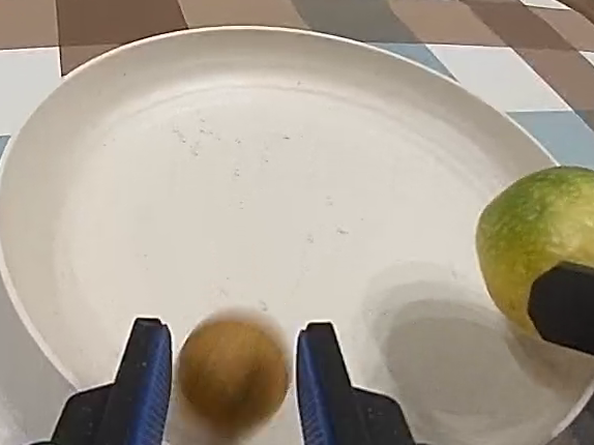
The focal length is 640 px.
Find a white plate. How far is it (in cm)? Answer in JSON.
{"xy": [300, 177], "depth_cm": 23.2}
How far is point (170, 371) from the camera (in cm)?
11.6
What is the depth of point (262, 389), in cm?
13.5
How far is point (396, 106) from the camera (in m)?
0.264
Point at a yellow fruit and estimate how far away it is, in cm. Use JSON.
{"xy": [564, 214], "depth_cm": 14.0}
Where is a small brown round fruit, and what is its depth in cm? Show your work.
Position in the image: (231, 364)
Endpoints: (195, 410), (271, 333)
Size in the image = √((271 - 195)² + (410 - 333)²) = 108 px
Physical size ≈ 2.4 cm
Distance = focal length · physical size / size in the image = 640 · 2.4 / 108 = 14.2 cm
